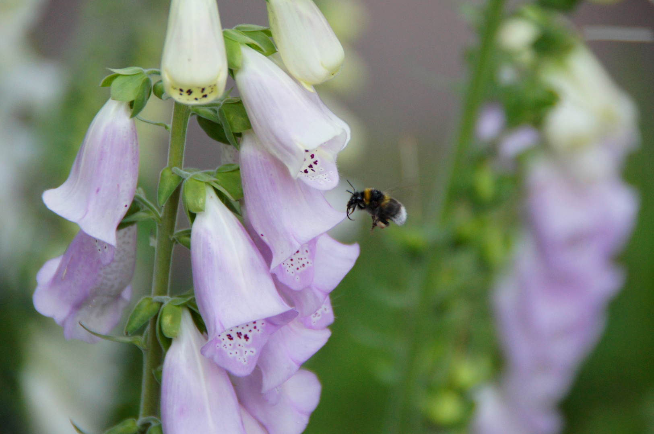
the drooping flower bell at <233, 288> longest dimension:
4.8 cm.
